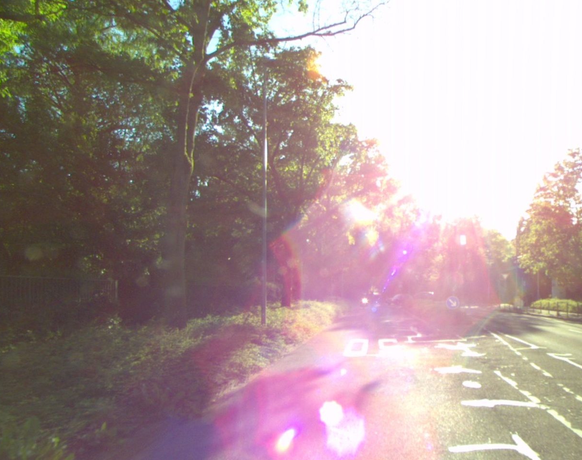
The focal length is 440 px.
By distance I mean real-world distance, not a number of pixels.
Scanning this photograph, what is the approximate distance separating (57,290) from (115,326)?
235 cm

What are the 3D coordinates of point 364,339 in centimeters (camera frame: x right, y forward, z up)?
(265, 1484, -381)

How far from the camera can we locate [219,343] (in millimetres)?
8611

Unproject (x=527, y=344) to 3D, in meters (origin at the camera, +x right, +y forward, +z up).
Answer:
(7.47, 12.29, -3.51)

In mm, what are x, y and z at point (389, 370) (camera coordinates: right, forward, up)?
(2102, 8734, -2942)

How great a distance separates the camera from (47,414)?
16.5 ft

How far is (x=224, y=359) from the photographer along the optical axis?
8.05 meters

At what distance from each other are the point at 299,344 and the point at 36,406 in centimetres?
860

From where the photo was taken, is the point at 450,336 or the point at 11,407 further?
the point at 450,336

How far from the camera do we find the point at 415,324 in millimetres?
21247

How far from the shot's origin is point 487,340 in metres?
13.2

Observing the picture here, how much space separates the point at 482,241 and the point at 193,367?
227 feet

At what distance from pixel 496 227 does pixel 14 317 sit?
238 feet

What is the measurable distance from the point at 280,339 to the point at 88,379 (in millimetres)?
7159

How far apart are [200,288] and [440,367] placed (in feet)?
46.0

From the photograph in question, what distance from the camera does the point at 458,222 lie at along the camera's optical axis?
68449 mm

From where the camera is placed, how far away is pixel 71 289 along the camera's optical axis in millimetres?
12849

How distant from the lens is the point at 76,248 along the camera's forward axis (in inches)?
616

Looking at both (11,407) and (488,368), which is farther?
(488,368)

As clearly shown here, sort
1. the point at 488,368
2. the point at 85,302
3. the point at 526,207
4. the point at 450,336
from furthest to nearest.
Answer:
the point at 526,207 → the point at 450,336 → the point at 85,302 → the point at 488,368

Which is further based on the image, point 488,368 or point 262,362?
point 262,362

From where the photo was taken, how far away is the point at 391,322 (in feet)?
76.6

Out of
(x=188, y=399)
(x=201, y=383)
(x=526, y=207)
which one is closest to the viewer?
(x=188, y=399)
